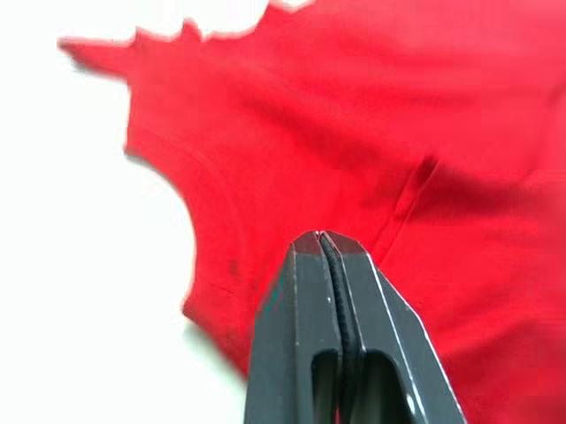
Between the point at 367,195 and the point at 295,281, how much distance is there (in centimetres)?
8.9

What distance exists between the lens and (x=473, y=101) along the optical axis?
0.722 ft

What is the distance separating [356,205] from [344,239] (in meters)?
0.06

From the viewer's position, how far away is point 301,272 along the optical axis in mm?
67

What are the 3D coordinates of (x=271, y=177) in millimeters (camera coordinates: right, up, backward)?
(-5, 15, -160)

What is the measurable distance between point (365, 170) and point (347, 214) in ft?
0.09

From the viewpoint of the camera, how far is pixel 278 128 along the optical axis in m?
0.18

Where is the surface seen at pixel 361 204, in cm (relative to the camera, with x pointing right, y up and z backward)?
(3.2, 0.3, -14.4)

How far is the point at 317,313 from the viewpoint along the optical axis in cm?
6.1

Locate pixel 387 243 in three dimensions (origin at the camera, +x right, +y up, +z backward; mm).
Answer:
(40, -12, -131)

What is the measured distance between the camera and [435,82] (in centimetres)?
22.8

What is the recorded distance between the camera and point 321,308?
6.1 centimetres

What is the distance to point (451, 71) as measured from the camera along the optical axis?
0.24m

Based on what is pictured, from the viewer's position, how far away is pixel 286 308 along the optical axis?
0.06m

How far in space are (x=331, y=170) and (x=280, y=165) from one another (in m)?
0.02

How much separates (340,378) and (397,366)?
1.0cm

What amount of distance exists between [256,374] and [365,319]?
0.83 inches

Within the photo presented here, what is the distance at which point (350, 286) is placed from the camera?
0.07 metres
